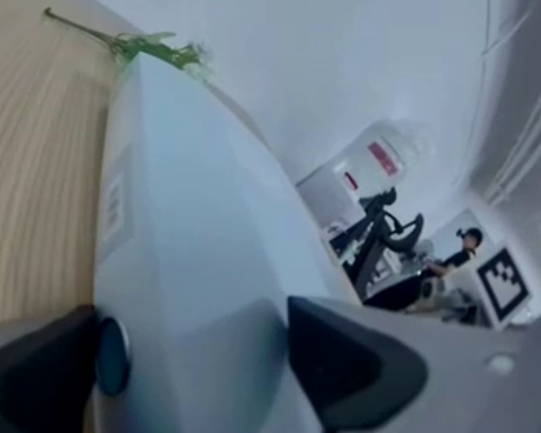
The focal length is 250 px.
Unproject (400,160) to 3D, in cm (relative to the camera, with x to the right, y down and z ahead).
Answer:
(68.5, -26.9, 131.7)

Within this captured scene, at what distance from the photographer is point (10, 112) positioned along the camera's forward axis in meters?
0.096

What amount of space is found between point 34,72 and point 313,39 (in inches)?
32.47

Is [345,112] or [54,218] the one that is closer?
[54,218]

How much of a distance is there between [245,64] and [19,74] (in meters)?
0.690

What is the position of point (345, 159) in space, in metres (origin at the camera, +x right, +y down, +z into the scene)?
(0.418, -0.305, 1.413)

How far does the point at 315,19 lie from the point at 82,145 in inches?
32.14

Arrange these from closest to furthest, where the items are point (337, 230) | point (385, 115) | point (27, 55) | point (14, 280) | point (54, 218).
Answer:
point (14, 280)
point (54, 218)
point (27, 55)
point (385, 115)
point (337, 230)

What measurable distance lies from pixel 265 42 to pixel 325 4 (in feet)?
0.755

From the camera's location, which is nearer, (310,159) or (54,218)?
(54,218)

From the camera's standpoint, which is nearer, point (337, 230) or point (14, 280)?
point (14, 280)

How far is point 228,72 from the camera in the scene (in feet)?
2.252

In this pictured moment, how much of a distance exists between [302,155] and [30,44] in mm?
1155

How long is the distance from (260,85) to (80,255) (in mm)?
819

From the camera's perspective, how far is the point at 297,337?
100mm

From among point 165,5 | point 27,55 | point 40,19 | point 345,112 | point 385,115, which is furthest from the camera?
point 385,115

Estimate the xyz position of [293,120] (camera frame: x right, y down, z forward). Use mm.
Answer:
(106, -378, 995)

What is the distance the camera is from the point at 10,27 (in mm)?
114

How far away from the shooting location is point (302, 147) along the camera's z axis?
1.160 m

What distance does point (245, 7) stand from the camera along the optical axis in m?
0.545

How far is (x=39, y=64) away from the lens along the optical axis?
13.4 cm

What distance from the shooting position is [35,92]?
4.76 inches

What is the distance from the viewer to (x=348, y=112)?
110.9 cm
